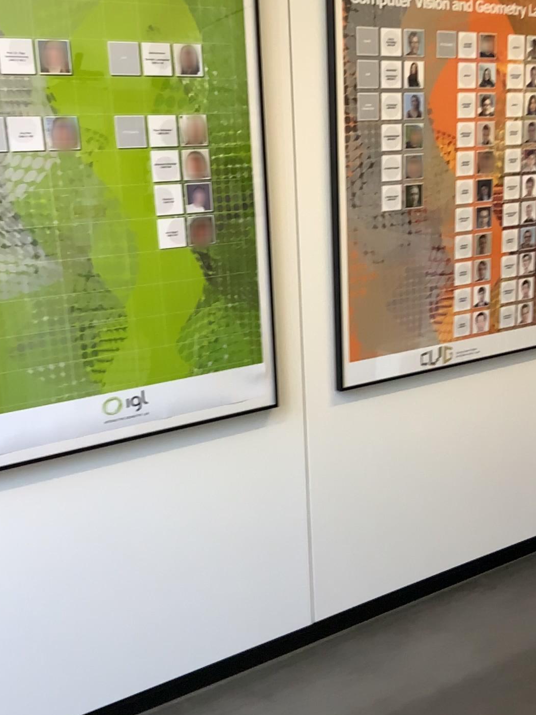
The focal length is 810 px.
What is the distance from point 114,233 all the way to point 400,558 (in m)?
1.54

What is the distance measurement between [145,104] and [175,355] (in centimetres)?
65

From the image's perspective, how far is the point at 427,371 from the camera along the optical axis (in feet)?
8.92

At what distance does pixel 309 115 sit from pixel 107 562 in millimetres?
1364

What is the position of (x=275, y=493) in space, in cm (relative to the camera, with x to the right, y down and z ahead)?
(2, 42, 250)

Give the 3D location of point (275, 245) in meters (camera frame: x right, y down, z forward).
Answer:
(0.02, -0.32, 2.32)

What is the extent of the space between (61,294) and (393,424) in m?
1.21

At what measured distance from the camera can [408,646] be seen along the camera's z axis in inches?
103

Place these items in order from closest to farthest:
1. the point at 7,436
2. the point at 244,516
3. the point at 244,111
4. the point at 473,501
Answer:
the point at 7,436, the point at 244,111, the point at 244,516, the point at 473,501

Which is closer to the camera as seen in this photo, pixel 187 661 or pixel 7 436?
pixel 7 436

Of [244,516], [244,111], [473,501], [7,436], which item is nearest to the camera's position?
[7,436]

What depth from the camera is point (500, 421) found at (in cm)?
296

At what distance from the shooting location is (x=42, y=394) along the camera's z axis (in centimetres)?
204

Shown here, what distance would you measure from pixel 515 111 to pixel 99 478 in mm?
1773

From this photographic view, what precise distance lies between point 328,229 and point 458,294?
57 cm

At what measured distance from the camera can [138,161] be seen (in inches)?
80.3

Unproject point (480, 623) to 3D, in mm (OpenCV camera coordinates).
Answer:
(716, 892, 2720)

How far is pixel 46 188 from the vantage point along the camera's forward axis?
1936mm

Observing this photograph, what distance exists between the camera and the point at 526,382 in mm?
2991

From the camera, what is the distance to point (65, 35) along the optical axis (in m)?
1.89

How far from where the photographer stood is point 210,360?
89.0 inches

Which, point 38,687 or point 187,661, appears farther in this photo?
point 187,661

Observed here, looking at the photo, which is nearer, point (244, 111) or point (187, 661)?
point (244, 111)
